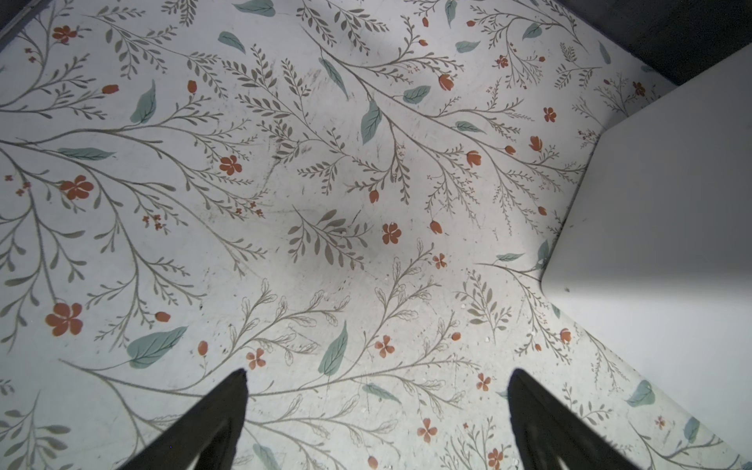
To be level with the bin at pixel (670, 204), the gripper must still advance 9.1 cm.
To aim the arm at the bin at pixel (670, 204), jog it 18.5 cm right and 3.0 cm up.
